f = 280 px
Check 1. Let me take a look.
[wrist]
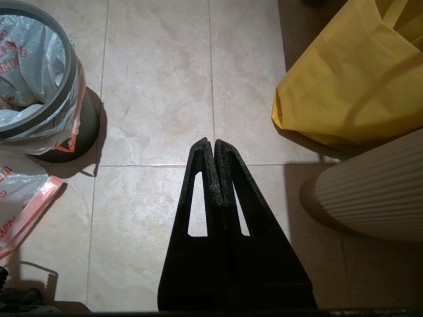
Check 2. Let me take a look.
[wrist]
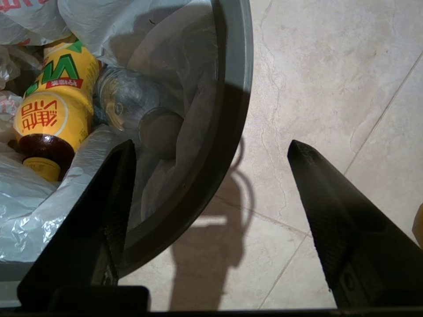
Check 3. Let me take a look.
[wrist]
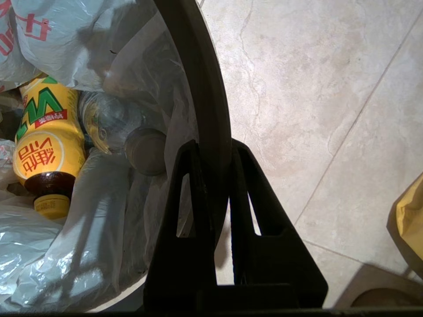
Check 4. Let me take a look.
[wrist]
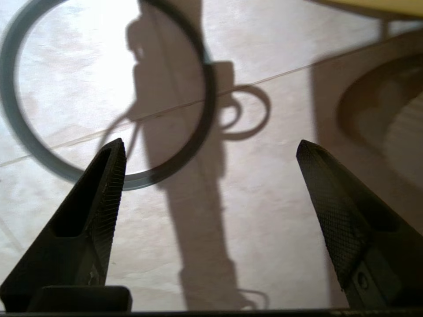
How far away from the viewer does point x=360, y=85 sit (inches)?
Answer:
15.6 in
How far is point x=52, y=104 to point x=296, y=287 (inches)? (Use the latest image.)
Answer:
21.8 in
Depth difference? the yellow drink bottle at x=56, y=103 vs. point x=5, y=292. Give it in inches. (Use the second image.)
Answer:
4.1 in
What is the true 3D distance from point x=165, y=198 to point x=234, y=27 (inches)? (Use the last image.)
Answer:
10.1 in
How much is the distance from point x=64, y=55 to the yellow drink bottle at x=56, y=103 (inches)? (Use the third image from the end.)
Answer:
2.7 in
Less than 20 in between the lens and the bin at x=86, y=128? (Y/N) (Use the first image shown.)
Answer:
N
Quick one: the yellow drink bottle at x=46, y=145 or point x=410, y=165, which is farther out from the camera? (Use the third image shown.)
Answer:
Point x=410, y=165
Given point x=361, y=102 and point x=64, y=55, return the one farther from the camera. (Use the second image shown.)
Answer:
Point x=361, y=102
